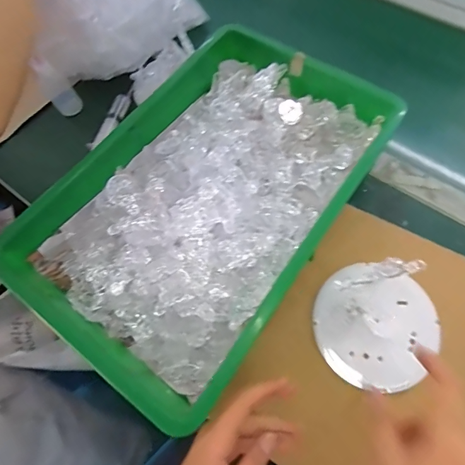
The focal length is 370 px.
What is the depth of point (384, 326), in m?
0.39
